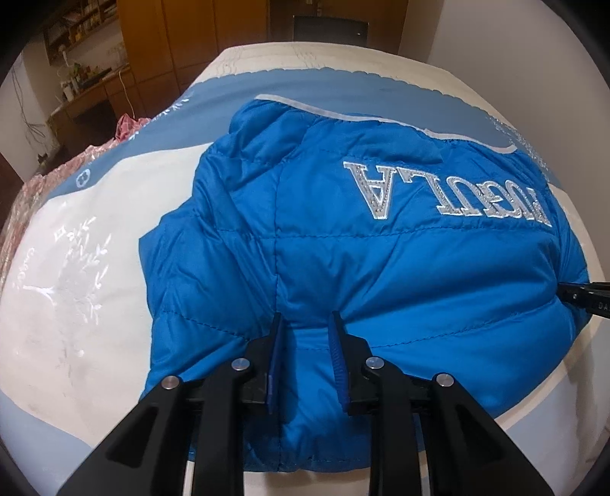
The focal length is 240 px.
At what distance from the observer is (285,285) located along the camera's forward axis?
0.390 ft

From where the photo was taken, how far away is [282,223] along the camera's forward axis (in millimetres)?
128

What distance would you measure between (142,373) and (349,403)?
143 millimetres

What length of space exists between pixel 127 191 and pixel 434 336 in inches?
11.65

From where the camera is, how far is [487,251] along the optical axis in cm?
11.7

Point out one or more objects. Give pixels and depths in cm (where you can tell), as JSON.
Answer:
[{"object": "blue puffer jacket", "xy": [343, 248], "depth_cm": 12.3}, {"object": "bed", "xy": [76, 248]}]

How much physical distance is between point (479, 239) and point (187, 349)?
0.587 ft

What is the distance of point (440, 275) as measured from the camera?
4.52 inches

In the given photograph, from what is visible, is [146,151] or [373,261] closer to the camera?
[373,261]

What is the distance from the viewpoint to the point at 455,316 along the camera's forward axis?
0.112 meters

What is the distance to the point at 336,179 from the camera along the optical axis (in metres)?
0.143

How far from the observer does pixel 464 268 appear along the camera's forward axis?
0.115 meters

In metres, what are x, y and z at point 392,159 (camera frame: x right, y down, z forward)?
(0.071, -0.078, 0.163)

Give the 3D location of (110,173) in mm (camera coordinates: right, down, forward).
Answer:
(-246, -109, 210)

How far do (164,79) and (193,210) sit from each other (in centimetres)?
195.7

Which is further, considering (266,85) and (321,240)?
(266,85)

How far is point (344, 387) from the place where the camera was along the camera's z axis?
0.070m

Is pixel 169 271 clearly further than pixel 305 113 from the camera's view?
No
